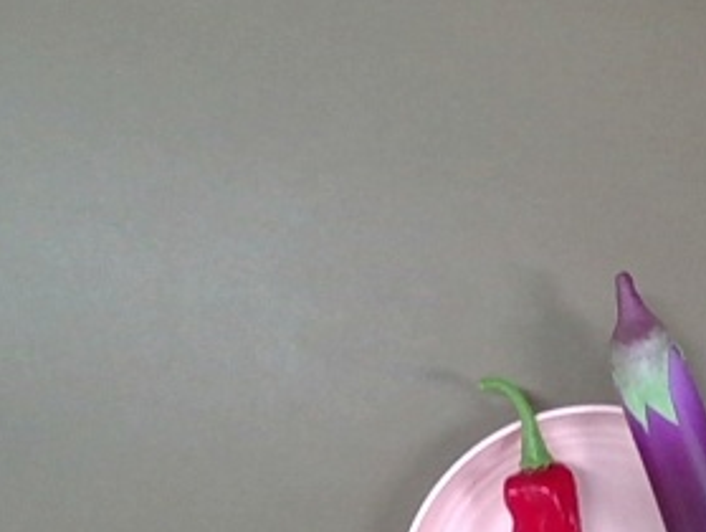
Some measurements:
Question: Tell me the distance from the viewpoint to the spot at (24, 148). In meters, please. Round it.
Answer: 0.55

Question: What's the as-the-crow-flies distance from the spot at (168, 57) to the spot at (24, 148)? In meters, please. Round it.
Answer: 0.09

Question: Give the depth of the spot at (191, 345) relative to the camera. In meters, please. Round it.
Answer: 0.52

